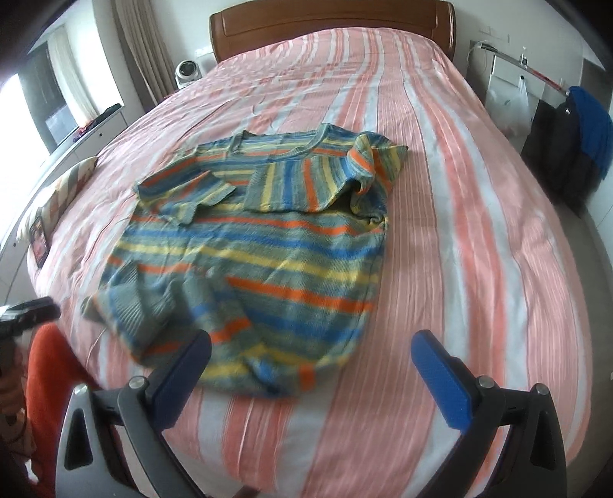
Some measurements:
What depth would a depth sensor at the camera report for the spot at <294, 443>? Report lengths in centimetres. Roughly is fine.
about 15 cm
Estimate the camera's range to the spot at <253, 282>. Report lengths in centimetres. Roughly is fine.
about 22 cm
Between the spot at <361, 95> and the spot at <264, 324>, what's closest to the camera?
the spot at <264, 324>
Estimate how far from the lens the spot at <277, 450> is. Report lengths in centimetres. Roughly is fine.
about 15 cm
